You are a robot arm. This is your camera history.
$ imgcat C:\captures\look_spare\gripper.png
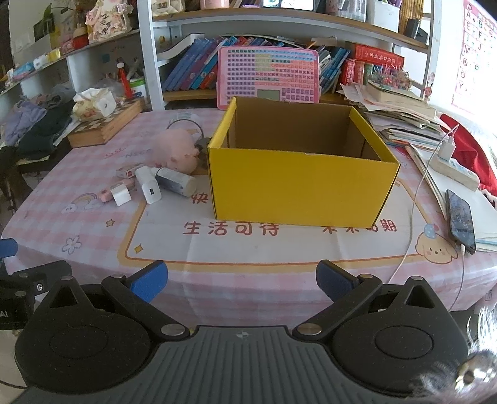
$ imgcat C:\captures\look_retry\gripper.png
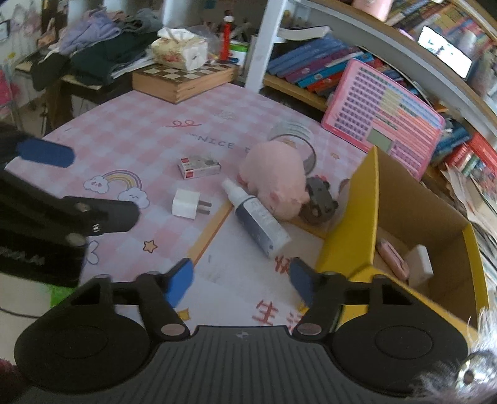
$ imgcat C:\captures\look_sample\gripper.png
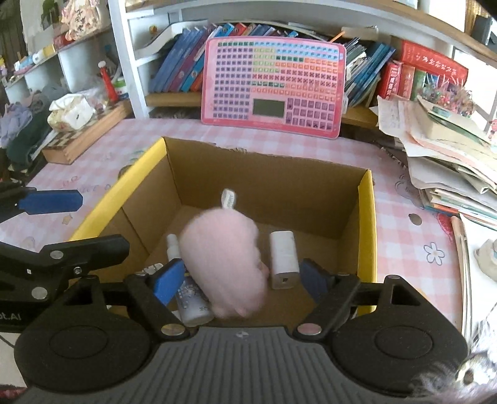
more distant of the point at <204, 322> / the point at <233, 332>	The point at <204, 322>
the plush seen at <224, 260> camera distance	7.9 inches
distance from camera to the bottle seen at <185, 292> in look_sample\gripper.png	8.5 inches
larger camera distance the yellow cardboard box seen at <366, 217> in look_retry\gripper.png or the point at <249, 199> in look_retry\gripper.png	The point at <249, 199> in look_retry\gripper.png
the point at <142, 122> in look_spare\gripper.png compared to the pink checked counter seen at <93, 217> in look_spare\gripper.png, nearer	The pink checked counter seen at <93, 217> in look_spare\gripper.png
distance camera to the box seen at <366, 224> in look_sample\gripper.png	6.7 inches
